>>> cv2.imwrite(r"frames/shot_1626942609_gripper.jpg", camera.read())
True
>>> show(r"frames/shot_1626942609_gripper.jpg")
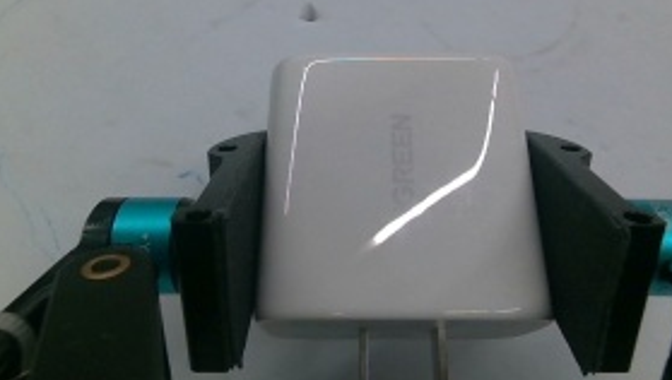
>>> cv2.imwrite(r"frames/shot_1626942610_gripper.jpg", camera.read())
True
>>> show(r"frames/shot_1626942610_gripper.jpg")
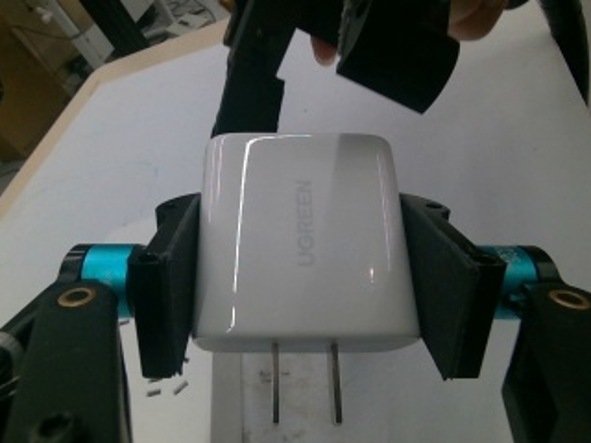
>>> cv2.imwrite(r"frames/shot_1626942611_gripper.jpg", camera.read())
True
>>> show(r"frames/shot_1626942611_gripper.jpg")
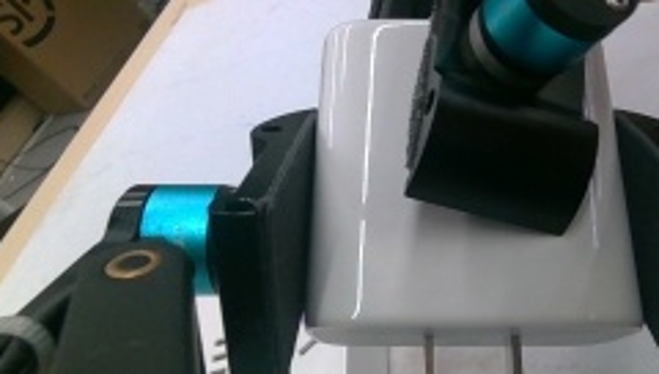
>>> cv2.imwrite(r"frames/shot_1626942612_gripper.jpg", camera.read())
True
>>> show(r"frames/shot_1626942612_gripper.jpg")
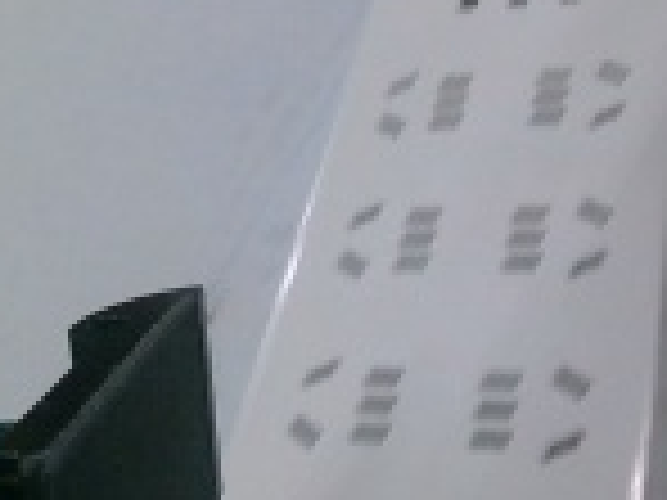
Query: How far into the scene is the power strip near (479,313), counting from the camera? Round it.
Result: 20 centimeters.
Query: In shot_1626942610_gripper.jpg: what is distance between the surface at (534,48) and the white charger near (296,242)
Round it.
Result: 28 centimeters.
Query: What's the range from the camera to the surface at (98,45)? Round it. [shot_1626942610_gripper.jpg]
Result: 224 centimeters.
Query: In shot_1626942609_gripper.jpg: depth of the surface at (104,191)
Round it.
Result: 13 centimeters.
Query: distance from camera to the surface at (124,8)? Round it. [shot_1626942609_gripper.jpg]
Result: 16 centimeters.
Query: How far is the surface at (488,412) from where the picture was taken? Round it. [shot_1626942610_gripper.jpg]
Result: 16 centimeters.
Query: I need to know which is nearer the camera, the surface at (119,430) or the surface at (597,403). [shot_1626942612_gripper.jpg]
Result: The surface at (119,430).
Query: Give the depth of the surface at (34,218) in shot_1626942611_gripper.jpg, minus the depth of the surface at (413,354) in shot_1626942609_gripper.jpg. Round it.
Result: 38 centimeters.
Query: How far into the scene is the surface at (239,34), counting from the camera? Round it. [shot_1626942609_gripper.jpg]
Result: 15 centimeters.
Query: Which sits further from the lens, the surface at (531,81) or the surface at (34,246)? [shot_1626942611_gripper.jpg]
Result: The surface at (34,246).
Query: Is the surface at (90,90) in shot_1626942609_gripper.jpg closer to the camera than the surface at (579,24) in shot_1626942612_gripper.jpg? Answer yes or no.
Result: Yes.
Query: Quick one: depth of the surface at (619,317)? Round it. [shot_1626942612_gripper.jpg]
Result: 19 centimeters.
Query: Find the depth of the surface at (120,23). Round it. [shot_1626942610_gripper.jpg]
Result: 130 centimeters.
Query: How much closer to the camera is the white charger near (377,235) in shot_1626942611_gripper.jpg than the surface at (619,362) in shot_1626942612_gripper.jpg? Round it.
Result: 11 centimeters.
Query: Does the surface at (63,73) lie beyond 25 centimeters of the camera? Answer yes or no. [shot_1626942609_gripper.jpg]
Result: No.
